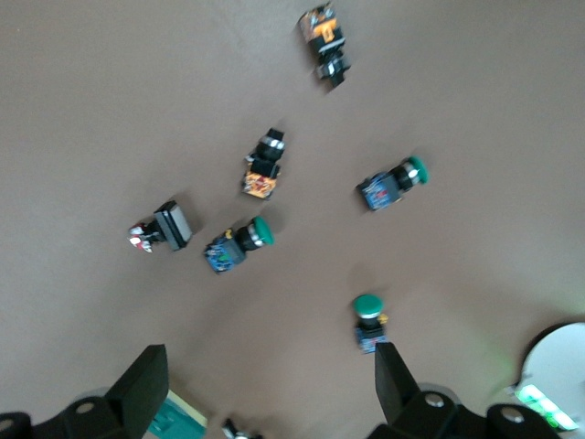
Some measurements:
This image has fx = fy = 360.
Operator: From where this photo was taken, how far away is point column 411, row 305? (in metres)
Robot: 0.512 metres
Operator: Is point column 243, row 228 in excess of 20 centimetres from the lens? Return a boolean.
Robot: true
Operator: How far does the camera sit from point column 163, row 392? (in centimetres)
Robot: 14.6 centimetres
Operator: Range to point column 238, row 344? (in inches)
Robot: 19.0 inches
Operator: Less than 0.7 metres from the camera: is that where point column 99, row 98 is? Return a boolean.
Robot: true
